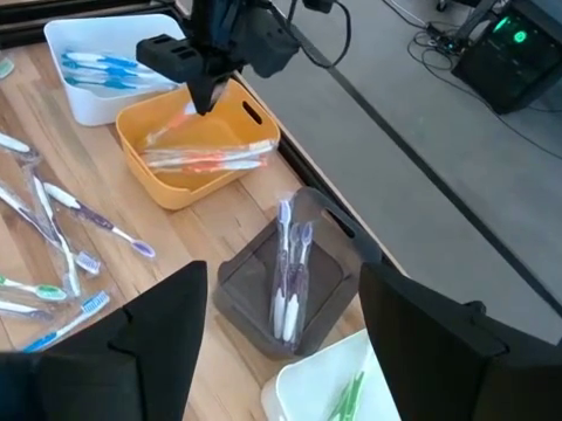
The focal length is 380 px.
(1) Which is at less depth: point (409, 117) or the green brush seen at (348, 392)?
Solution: green brush seen at (348, 392)
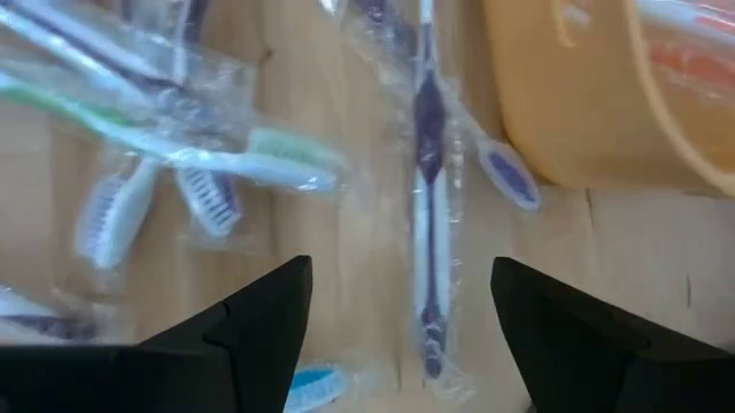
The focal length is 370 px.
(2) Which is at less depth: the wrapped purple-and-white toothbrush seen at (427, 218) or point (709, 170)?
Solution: point (709, 170)
